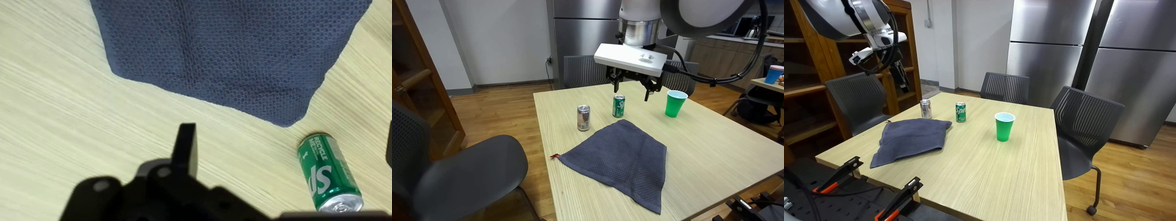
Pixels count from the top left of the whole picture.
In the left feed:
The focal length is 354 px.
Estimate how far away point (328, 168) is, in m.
0.436
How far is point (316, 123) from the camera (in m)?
0.480
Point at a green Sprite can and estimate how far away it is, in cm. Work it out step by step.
Location: (330, 172)
Opposite edges: (306, 182), (347, 167)
Size in the image = √((347 − 306)² + (182 − 167)²) = 44 px
Physical size ≈ 5.5 cm
Depth = focal length × physical size ÷ size in the image = 354 × 5.5 ÷ 44 = 44.2 cm
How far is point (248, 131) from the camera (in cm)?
48.1
